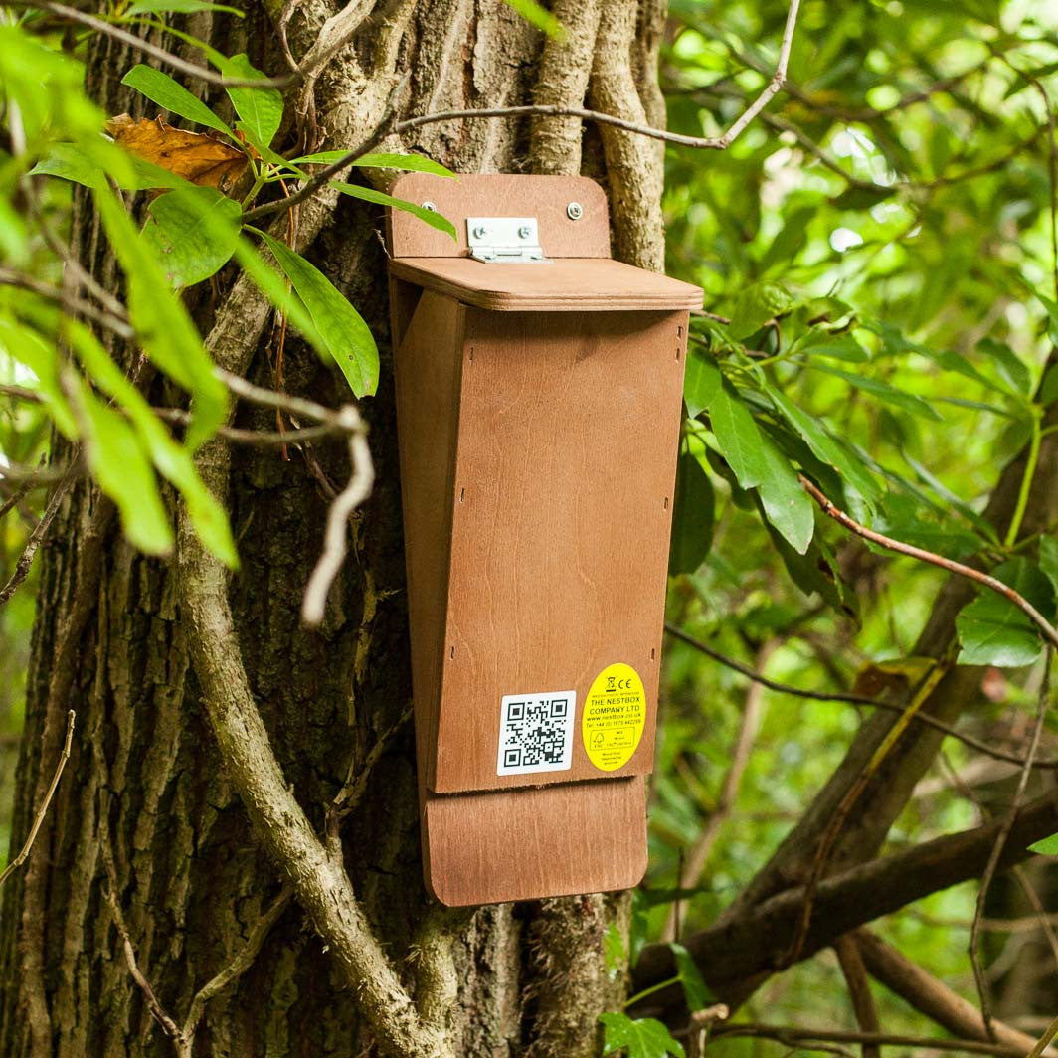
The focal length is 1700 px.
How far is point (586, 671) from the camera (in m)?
1.043
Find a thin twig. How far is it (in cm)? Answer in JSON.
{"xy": [1002, 844], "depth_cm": 127.9}
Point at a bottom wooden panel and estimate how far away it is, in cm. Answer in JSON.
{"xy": [534, 841], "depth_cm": 104.6}
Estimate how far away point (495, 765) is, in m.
1.027
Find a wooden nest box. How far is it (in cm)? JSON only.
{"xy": [532, 528], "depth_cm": 100.4}
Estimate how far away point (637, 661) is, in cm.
105.8
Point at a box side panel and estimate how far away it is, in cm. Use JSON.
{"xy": [428, 490], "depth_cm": 102.1}
